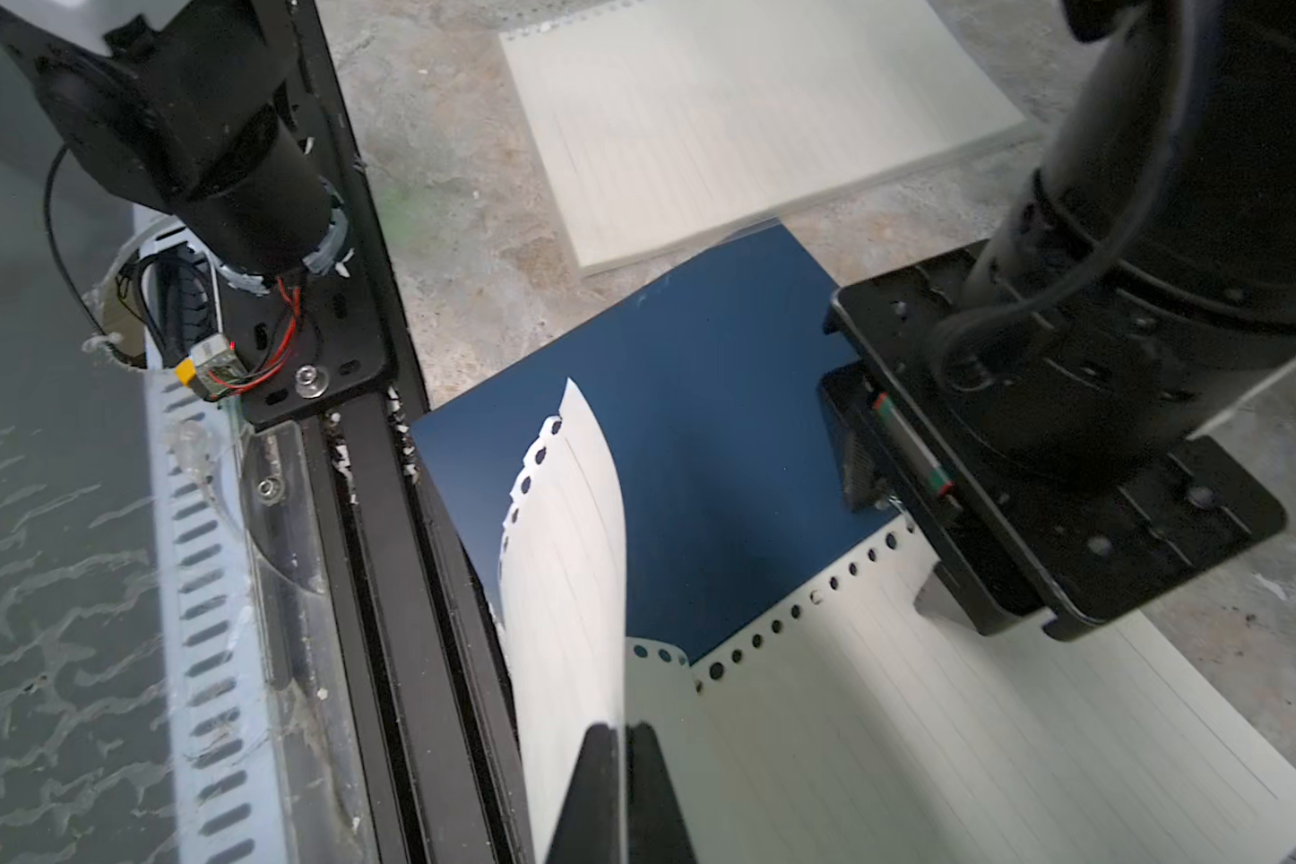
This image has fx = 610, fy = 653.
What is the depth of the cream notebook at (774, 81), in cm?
38.5
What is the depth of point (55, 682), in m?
0.250
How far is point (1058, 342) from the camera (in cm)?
12.8
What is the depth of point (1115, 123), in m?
0.109
